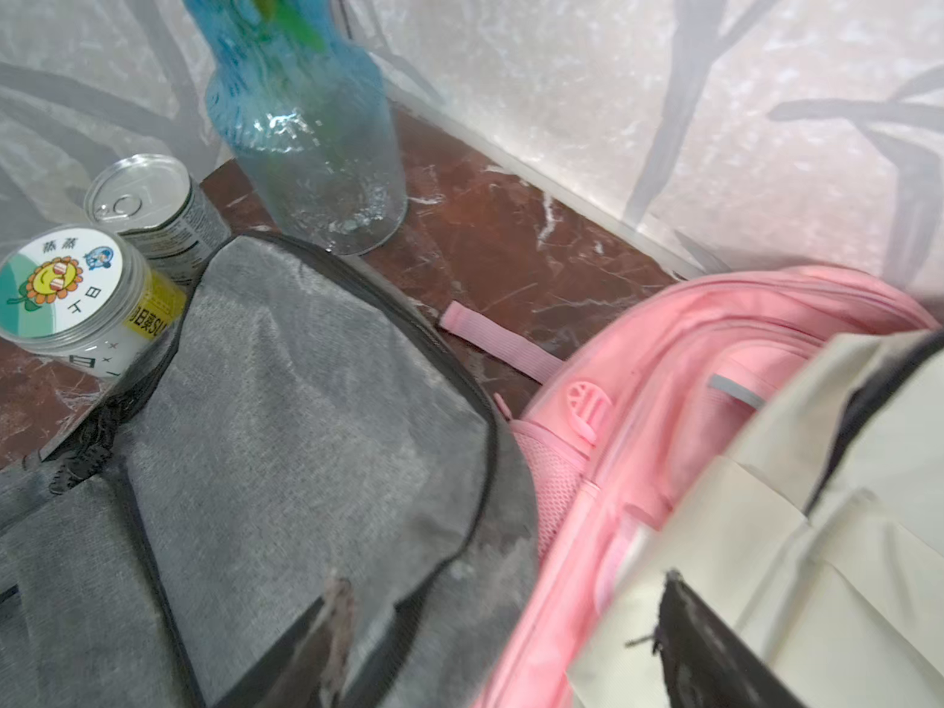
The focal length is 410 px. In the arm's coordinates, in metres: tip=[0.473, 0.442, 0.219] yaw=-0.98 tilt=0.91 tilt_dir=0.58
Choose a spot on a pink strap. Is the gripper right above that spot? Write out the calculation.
Pink strap: pixel (464, 323)
Spot straight below the gripper: (503, 584)
Error right in the picture ≈ -0.035 m
Error up in the picture ≈ 0.183 m
Picture right, in the arm's axes = (cos(yaw), sin(yaw)) = (cos(-0.98), sin(-0.98)) = (0.557, -0.830)
Picture up, in the arm's axes = (-sin(yaw), cos(yaw)) = (0.830, 0.557)
Move = error right × picture right + error up × picture up = -0.035 × (0.557, -0.830) + 0.183 × (0.830, 0.557) = (0.132, 0.131) m
Goal = tip + move = (0.473, 0.442) + (0.132, 0.131) = (0.605, 0.573) m
Distance to move = √(0.132² + 0.131²) = 0.186 m
Lined up (within 0.02 m)? 0.186 ≥ 0.02, so no
